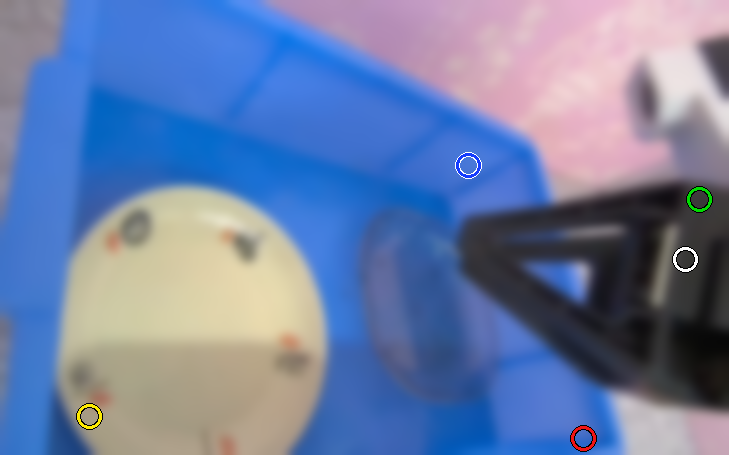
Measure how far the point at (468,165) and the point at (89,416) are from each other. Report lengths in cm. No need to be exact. Roughly 34 cm.
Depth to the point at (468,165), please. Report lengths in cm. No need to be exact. Roughly 42 cm.
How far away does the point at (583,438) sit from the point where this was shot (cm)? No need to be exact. Roughly 35 cm.
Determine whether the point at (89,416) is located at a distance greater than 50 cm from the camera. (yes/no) No.
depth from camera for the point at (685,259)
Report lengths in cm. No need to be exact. Roughly 16 cm.
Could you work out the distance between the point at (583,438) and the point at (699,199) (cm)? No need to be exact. Roughly 24 cm.
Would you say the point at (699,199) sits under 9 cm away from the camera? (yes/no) No.
